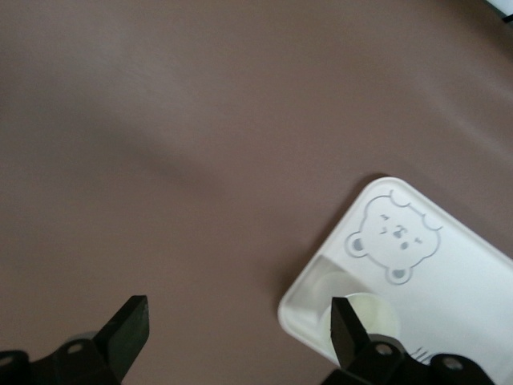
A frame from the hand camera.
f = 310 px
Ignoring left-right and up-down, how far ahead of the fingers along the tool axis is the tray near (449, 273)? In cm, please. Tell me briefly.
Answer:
20.3 centimeters forward.
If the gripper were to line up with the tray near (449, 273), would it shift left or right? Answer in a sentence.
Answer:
I'd say right.
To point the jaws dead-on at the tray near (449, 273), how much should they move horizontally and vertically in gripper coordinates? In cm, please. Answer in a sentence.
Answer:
Move the gripper 23.8 centimeters right and 4.8 centimeters down.
